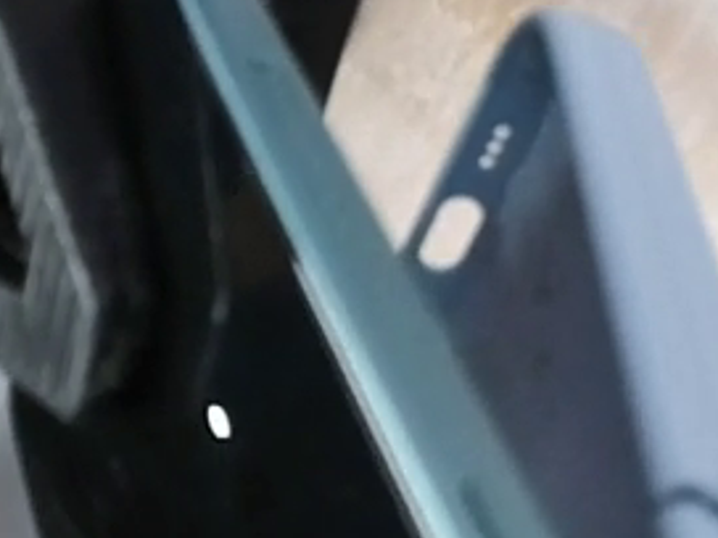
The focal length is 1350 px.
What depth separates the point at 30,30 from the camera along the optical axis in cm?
13.0

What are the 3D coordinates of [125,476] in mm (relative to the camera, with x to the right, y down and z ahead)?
(-21, 18, 119)

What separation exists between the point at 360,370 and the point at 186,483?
29 mm

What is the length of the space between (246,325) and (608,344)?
28mm

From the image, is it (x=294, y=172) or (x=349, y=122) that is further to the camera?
(x=349, y=122)

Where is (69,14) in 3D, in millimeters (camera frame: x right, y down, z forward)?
(-29, -26, 134)

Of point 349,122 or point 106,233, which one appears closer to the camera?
point 106,233

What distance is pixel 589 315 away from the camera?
0.358 ft

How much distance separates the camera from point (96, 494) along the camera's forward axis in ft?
0.413

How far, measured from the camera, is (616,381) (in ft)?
0.324

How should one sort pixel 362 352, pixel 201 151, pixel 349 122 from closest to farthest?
pixel 362 352, pixel 201 151, pixel 349 122

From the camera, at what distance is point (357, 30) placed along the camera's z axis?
1.706 feet

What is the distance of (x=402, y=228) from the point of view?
425 millimetres

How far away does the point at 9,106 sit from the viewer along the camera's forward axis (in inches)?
5.03

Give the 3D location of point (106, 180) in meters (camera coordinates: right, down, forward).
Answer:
(-0.023, -0.008, 0.122)

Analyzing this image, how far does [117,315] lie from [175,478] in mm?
15

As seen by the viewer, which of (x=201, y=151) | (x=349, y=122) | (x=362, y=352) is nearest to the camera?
(x=362, y=352)

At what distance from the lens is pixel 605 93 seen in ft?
0.415

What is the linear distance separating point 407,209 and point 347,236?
0.332m

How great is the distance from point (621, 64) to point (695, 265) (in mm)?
34

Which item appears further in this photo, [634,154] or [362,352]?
[634,154]

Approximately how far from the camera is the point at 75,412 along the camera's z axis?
0.121 m

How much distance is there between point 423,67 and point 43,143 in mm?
343
